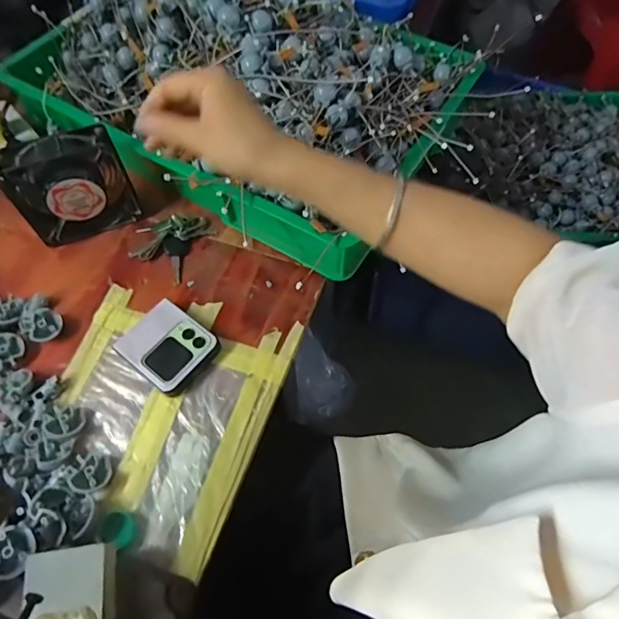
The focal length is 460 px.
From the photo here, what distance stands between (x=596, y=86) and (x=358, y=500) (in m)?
1.66

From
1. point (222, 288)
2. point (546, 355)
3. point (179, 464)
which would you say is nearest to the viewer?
point (546, 355)

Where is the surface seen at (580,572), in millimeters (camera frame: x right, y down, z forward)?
(109, 106, 183)

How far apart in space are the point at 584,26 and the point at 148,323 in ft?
5.63

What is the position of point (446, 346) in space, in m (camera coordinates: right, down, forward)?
(0.233, 0.062, 0.774)

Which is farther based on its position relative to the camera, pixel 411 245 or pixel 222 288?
pixel 222 288

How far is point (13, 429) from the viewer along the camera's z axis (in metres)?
0.45

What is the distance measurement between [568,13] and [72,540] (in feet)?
6.65

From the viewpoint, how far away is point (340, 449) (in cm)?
52.3

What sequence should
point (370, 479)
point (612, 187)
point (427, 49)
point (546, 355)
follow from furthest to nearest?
point (612, 187)
point (427, 49)
point (370, 479)
point (546, 355)

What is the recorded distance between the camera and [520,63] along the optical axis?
1.88 m

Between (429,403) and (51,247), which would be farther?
(429,403)

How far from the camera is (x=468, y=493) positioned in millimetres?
427

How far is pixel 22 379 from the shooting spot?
47.4 cm

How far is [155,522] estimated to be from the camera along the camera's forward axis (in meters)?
0.42

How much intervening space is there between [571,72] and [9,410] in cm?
198.1

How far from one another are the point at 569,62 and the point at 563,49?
0.06m

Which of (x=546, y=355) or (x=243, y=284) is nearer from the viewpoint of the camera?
(x=546, y=355)

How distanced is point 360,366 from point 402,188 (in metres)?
0.55

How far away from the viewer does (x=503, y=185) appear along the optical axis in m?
0.73

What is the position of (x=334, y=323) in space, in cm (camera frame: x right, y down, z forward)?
(4.8, 2.5, 85.7)

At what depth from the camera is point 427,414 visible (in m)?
0.80

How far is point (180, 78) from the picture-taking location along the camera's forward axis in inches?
13.81
